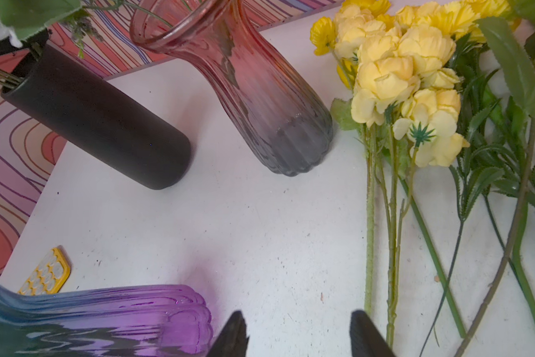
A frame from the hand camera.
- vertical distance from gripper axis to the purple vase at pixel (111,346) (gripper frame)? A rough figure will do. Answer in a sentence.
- Moving 14 cm down aligns it.
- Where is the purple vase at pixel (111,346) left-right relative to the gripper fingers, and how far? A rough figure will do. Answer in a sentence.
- It comes to 16 cm left.
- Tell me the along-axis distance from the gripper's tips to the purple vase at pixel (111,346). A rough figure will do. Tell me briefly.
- About 8 cm along the axis.
